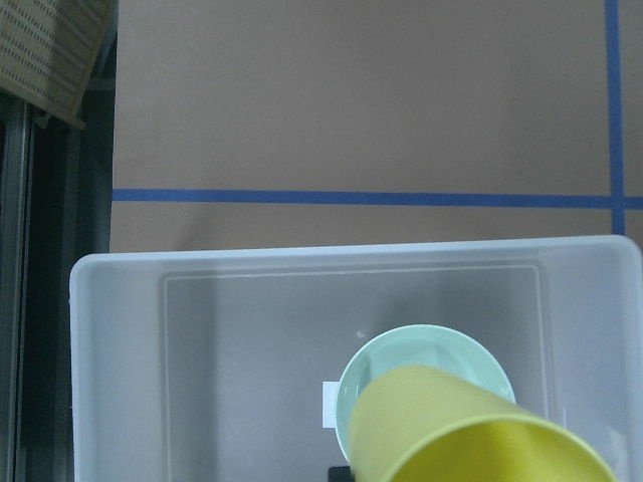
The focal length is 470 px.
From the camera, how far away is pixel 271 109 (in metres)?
0.375

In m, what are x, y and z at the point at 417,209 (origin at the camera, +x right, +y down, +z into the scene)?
(0.075, -0.027, 0.366)

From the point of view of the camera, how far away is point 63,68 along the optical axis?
111.6 cm

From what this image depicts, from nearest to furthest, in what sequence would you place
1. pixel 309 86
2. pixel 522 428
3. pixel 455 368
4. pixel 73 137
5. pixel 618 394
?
pixel 522 428, pixel 618 394, pixel 455 368, pixel 309 86, pixel 73 137

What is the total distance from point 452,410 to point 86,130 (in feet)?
4.316

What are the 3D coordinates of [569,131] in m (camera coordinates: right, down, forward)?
(0.193, -0.088, 0.364)

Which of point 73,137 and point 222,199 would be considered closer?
point 222,199

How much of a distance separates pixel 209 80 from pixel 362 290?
20.8 cm

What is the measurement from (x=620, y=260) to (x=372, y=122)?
7.81 inches

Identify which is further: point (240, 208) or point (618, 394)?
point (240, 208)

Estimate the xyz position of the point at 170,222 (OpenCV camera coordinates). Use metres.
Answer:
(-0.121, -0.017, 0.373)

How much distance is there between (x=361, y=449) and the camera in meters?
0.166

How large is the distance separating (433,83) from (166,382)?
0.316 m

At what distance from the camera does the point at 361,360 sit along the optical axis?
0.340 meters

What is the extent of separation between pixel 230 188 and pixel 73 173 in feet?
3.414

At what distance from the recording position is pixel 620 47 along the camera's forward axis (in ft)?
1.199

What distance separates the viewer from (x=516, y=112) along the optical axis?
0.366 m

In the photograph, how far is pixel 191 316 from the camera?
36.8 centimetres

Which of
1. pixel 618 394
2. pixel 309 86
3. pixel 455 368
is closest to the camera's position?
pixel 618 394

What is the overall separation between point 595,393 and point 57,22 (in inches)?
48.41

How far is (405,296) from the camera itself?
1.186 ft

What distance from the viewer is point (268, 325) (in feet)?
1.198

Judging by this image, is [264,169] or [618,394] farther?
[264,169]
